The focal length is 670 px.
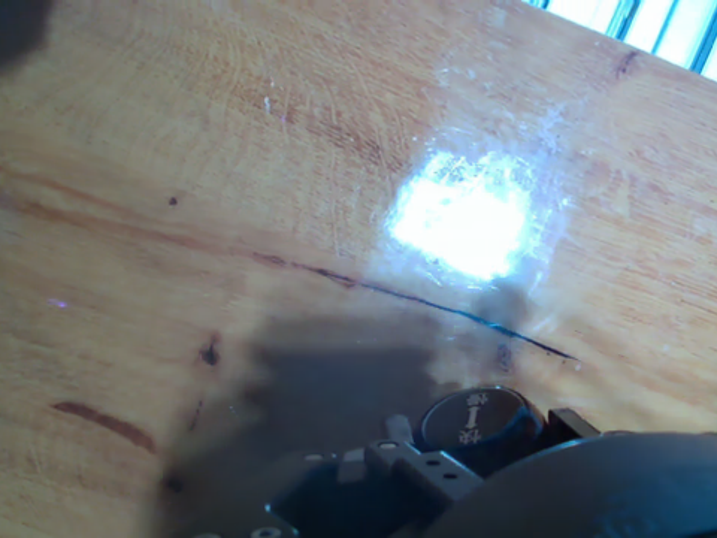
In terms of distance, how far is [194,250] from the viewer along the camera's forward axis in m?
0.374

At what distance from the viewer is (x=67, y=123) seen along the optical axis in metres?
0.377

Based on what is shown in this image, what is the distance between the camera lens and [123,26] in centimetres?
37.7

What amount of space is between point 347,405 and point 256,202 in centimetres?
12.2

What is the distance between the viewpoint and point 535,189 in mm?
366

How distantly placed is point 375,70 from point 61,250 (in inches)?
7.86

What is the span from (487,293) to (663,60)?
15.6 centimetres

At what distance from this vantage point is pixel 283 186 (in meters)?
0.372

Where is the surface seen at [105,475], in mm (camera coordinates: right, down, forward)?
(-140, 114, 376)

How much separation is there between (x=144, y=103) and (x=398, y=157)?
14.3 centimetres

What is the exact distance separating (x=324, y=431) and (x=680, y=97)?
0.861 feet

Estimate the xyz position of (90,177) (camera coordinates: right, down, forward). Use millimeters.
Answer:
(-148, -51, 377)

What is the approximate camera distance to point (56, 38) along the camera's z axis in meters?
0.378

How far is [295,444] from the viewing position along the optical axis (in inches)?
14.60

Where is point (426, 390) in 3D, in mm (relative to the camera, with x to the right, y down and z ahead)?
(37, 66, 368)

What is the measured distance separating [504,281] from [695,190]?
112 millimetres

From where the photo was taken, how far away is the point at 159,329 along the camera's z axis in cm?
37.5

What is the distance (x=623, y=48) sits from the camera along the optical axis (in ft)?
1.193
